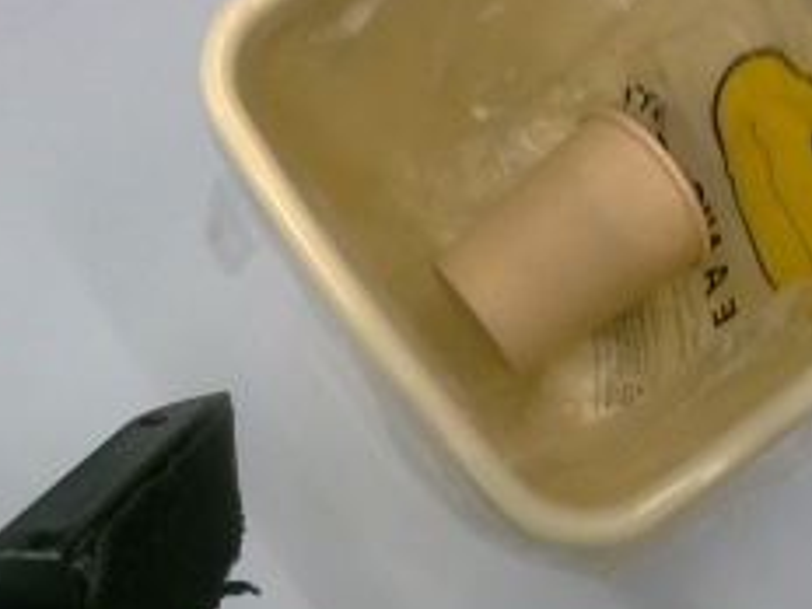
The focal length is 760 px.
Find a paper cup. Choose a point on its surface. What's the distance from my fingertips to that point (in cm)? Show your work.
Where the fingertips would meet: at (520, 446), depth ≈ 11.2 cm
Paper cup: at (593, 232), depth ≈ 25.7 cm
Forward = object depth - fingertip depth = 25.7 - 11.2 = 14.5 cm
Right of the fingertips ≈ 3.6 cm
Down from the fingertips ≈ -6.4 cm
Distance = √(forward² + right² + down²) = √(14.5² + 3.6² + (-6.4)²) = 16.3 cm
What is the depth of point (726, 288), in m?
0.291
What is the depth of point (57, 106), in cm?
31.8
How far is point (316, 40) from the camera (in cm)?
19.6
